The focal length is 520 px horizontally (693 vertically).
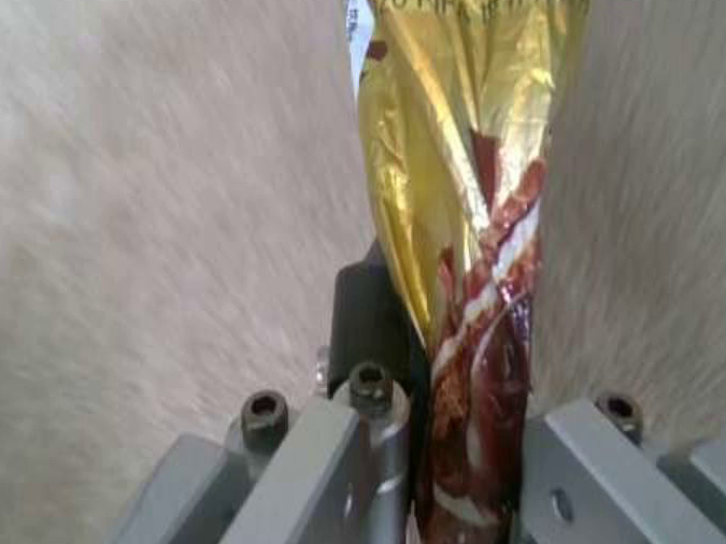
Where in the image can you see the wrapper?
[472,77]

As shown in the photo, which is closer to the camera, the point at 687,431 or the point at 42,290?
the point at 687,431

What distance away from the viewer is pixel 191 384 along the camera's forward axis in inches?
8.48

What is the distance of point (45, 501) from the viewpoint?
0.23m

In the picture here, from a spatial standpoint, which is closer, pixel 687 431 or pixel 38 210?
pixel 687 431

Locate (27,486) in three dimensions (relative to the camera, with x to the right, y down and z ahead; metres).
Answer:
(-0.149, 0.072, 0.235)

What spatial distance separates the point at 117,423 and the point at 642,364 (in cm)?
20.4

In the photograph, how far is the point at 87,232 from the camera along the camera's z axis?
0.741 ft

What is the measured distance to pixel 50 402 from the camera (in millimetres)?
232

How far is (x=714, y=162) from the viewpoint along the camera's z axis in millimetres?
169

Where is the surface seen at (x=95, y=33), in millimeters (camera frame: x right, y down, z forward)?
(-115, -77, 223)

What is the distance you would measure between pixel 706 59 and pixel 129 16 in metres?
0.22

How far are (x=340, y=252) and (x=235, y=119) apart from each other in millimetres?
59

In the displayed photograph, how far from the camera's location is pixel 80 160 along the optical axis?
22.6cm

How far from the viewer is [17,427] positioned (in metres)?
0.24

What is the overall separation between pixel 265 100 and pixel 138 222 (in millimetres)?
67

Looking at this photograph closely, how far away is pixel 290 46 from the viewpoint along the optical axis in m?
0.20
